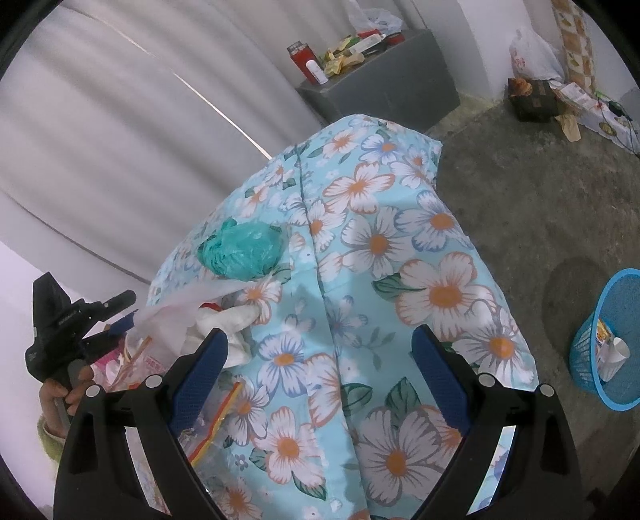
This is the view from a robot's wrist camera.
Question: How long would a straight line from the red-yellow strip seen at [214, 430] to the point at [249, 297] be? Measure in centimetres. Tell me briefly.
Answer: roughly 13.6 cm

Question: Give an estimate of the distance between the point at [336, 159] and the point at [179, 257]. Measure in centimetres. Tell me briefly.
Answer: ~36.1 cm

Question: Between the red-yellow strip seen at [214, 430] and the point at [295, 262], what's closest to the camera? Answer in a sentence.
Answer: The closer one is the red-yellow strip seen at [214, 430].

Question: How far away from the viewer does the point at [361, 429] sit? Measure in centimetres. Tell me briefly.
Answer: Roughly 13.2 cm.

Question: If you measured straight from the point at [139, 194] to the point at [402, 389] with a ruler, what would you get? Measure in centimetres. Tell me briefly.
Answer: Around 125.4 cm.

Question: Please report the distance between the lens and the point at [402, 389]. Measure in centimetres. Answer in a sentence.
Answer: That's 13.3 cm.

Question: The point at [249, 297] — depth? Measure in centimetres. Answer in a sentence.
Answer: It's about 24.2 cm away.

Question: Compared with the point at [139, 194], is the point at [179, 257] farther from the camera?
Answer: no

